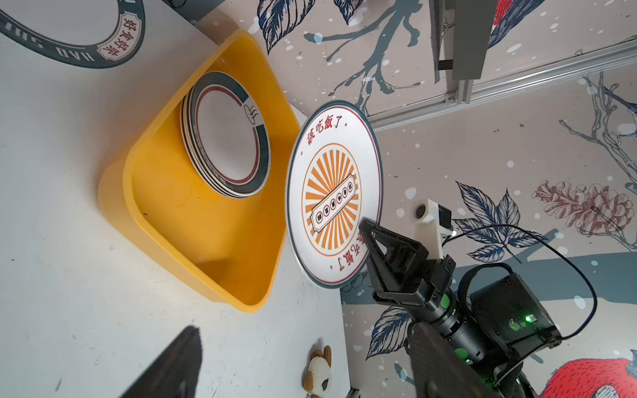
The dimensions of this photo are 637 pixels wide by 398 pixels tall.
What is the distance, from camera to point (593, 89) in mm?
683

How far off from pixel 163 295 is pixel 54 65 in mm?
244

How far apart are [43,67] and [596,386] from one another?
1.04 metres

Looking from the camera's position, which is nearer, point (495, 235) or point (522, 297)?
point (522, 297)

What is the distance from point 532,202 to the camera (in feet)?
2.33

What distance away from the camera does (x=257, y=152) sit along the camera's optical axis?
48.2 cm

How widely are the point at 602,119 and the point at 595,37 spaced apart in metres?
0.17

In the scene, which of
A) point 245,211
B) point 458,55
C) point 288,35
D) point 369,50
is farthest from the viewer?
point 369,50

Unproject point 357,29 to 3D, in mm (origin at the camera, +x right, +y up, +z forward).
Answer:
(73, 304, 518)

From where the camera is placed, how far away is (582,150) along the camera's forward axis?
0.68 m

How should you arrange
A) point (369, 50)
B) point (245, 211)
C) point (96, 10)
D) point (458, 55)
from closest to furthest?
point (96, 10), point (458, 55), point (245, 211), point (369, 50)

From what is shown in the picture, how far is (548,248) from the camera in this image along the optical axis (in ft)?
2.26

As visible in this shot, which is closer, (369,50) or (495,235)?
(369,50)

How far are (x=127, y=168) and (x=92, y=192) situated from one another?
0.07 meters

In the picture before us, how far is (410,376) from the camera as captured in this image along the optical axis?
0.80m

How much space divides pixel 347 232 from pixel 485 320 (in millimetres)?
184

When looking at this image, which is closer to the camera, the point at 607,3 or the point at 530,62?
the point at 607,3

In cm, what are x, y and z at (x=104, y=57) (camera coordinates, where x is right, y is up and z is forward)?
(-22.6, 14.0, 27.3)

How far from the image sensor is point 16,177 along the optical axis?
21.2 centimetres

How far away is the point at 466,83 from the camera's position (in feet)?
2.19

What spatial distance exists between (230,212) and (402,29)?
1.502ft

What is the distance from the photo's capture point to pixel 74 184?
24.9cm

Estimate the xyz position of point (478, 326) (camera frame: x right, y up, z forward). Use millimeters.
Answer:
(188, -139, 353)
